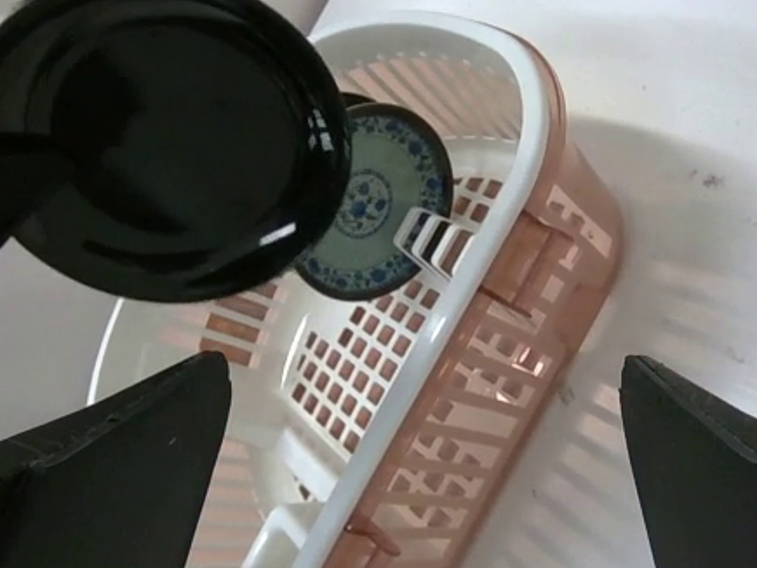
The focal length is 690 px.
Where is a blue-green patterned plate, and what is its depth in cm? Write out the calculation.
Position in the image: (401, 159)
Endpoints: (353, 300), (415, 113)
Size in the image = sqrt((415 - 353)^2 + (300 - 113)^2) = 197 px
True size ≈ 14.9 cm
Depth = focal length * true size / size in the image = 690 * 14.9 / 197 = 52.2 cm
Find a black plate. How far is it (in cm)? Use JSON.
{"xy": [195, 110], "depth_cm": 28.3}
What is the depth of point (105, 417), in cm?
10.2
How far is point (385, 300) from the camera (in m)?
0.578
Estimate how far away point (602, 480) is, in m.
0.425
